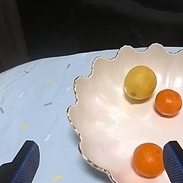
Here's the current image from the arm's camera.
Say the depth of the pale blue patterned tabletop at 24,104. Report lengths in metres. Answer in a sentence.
The distance from the camera to the pale blue patterned tabletop at 24,104 is 0.356 m.
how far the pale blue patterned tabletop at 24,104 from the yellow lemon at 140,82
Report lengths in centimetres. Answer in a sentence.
The distance separating the pale blue patterned tabletop at 24,104 and the yellow lemon at 140,82 is roughly 21.0 cm.
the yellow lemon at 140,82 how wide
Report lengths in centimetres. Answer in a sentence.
The real width of the yellow lemon at 140,82 is roughly 5.3 cm.
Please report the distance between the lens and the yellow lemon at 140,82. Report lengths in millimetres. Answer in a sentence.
Along the camera's viewing axis, the yellow lemon at 140,82 is 320 mm out.
